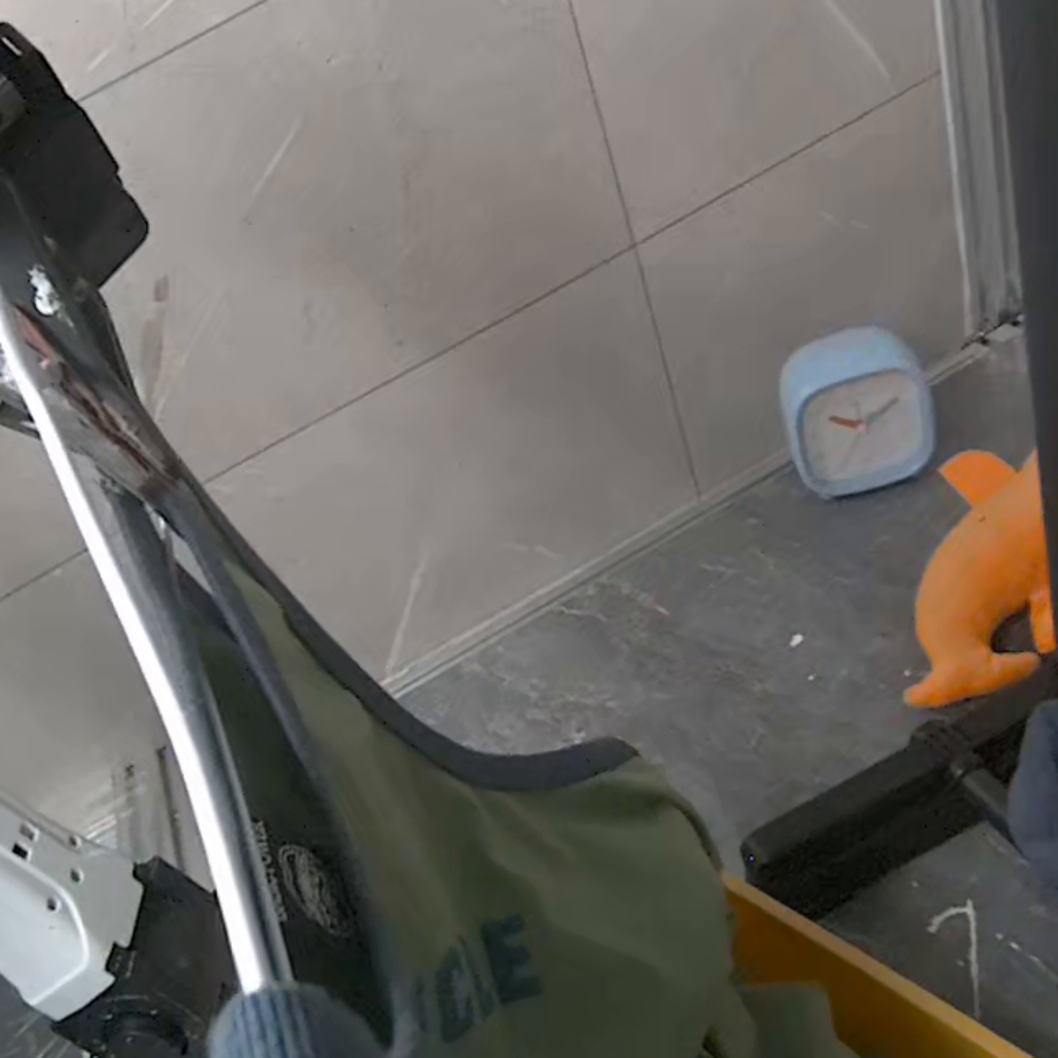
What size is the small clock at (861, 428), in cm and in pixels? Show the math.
Actual size ≈ 10.4 cm
Endpoints: (841, 332), (874, 488)
Size in pixels = √((874 − 841)² + (488 − 332)²) = 159 px
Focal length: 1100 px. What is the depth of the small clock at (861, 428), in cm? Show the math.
Depth = focal length × actual size ÷ size in pixels = 1100 × 10.4 ÷ 159 = 71.9 cm
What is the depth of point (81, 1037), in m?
0.526
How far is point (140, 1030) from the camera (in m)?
0.520
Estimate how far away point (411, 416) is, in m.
0.817
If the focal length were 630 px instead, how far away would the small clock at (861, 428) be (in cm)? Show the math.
Depth = focal length × actual size ÷ size in pixels = 630 × 10.4 ÷ 159 = 41.2 cm
